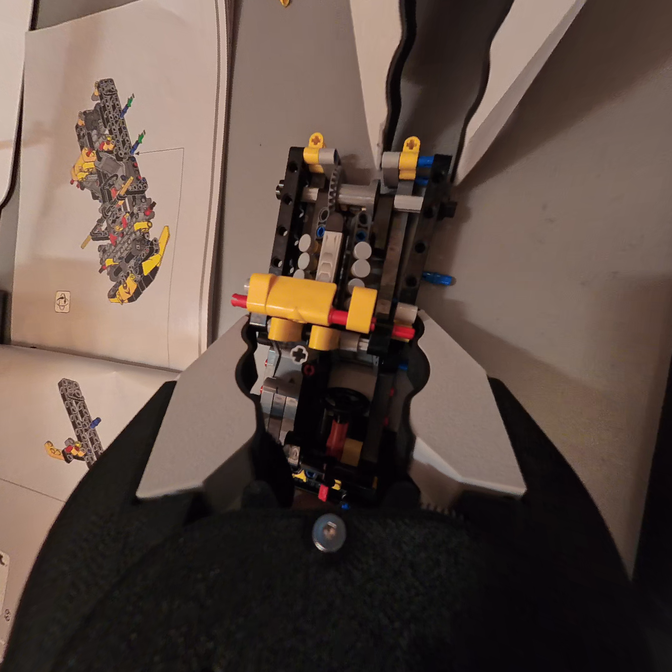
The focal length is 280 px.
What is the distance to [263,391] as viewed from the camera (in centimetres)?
13.6

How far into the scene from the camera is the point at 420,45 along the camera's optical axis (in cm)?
15.2

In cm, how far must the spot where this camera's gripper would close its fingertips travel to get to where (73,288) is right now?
20.9

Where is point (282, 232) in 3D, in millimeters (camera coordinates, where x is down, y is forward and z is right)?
(-55, 149, -28)

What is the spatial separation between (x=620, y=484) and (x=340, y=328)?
0.15 meters

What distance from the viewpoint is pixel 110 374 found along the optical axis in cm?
18.5

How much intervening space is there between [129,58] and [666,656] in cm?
44.1

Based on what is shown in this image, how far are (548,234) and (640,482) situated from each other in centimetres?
12.1

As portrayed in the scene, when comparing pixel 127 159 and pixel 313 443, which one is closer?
pixel 313 443

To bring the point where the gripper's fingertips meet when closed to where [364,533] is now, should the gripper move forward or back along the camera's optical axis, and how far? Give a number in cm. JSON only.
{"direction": "back", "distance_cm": 10.3}

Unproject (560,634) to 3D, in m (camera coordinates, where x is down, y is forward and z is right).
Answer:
(0.042, 0.039, 0.031)

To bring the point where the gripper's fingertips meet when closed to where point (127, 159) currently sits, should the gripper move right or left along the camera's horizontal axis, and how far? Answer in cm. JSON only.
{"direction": "left", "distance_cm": 14.9}

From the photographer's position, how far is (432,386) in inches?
3.40

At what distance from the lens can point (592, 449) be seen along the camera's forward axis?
0.434 feet

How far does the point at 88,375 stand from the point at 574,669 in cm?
24.7

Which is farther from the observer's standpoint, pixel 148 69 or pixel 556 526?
pixel 148 69

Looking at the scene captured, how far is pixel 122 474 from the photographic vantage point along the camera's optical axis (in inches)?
2.45

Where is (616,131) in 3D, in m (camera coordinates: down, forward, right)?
(-0.094, 0.130, 0.129)

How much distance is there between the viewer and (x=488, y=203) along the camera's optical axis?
14.4cm

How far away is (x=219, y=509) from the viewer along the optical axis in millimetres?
65

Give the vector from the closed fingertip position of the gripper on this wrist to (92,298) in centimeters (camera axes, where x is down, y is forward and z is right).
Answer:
(-1.3, 5.6, -18.0)

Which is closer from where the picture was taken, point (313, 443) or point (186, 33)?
point (313, 443)

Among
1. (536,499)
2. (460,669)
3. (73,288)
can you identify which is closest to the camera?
(460,669)

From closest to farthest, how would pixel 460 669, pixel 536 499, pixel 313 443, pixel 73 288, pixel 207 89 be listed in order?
pixel 460 669 < pixel 536 499 < pixel 313 443 < pixel 207 89 < pixel 73 288

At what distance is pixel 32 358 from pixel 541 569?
295 mm

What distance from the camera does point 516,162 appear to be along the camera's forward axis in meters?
0.14

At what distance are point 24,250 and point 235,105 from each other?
0.21 meters
